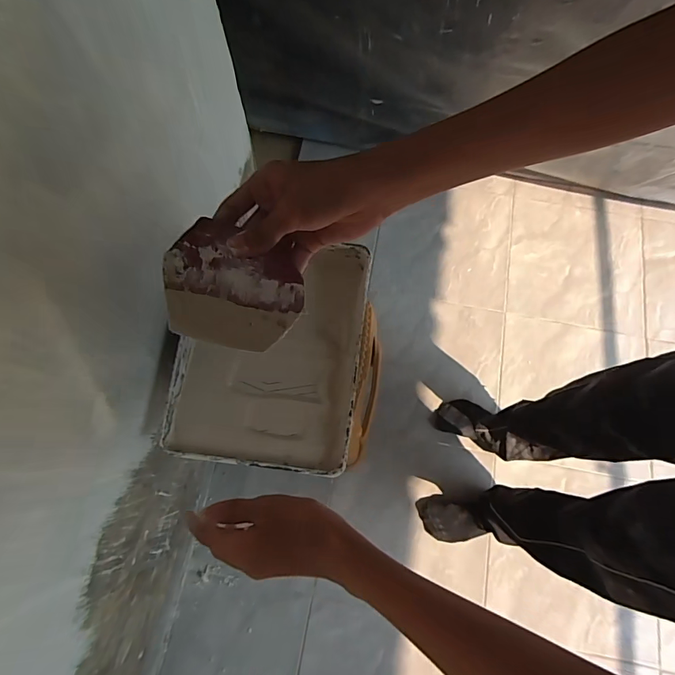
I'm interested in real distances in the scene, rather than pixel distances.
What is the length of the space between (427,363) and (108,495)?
79.9 centimetres

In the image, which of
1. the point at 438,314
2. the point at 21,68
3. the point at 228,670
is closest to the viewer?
the point at 21,68

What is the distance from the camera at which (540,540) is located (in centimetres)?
75.8

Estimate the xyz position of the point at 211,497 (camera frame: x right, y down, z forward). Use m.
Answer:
(-0.305, 0.388, 1.005)

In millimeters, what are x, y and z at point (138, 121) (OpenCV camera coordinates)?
(-226, -245, 471)

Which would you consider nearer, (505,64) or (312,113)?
(505,64)

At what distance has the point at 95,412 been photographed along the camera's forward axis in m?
0.509

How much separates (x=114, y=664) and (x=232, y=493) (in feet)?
1.274

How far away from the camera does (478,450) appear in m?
1.052

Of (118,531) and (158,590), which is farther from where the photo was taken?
(158,590)

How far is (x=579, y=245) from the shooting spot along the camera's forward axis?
1.231 metres

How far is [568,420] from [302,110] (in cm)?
104.7

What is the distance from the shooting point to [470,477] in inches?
40.87

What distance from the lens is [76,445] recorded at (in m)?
0.479

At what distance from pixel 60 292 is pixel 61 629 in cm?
43.6

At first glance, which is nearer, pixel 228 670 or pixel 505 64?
pixel 505 64

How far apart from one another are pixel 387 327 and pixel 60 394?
2.723 feet

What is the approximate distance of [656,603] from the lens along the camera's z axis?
21.15 inches

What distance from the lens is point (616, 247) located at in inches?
47.85

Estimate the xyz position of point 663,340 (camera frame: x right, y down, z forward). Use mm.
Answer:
(889, 9, 1131)

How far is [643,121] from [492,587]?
40.49 inches

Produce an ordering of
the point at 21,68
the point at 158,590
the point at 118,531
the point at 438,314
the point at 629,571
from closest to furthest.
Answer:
the point at 21,68 → the point at 629,571 → the point at 118,531 → the point at 158,590 → the point at 438,314

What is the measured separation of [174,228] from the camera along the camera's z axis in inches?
23.03
